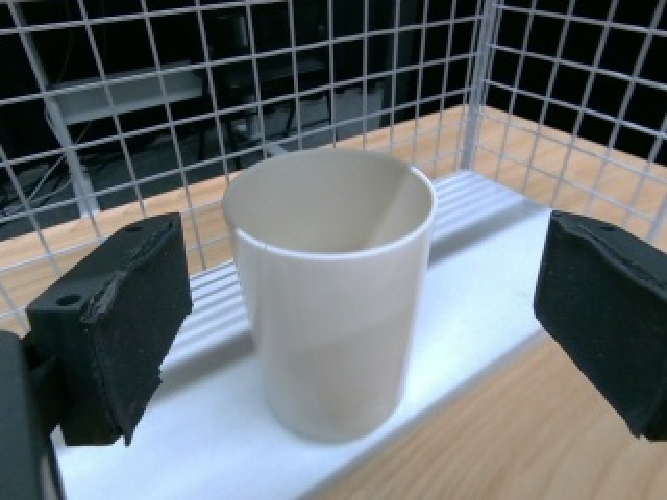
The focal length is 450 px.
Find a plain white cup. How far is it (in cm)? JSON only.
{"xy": [330, 303], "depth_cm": 13.6}
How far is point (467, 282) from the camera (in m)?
0.27
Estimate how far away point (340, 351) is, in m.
0.15
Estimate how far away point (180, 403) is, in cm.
20.3
